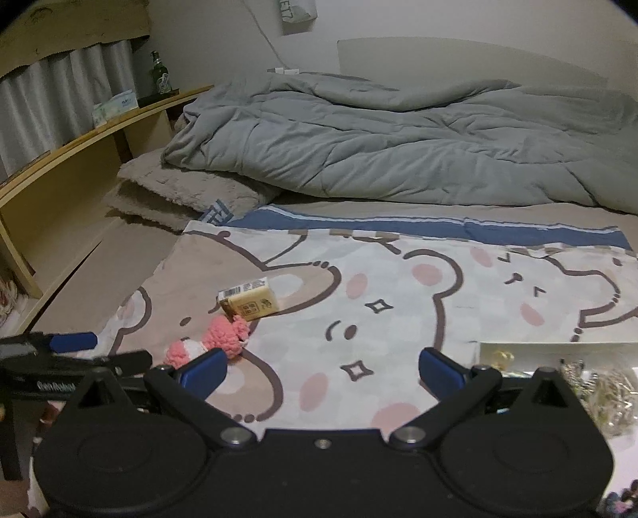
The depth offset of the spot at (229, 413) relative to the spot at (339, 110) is -45.2 cm.
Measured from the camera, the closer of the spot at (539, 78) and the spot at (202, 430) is the spot at (202, 430).
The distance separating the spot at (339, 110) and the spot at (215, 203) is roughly 44.1 cm.
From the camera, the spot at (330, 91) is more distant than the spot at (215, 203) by 15.5 cm.
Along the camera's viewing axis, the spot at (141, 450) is 4.4 cm out.
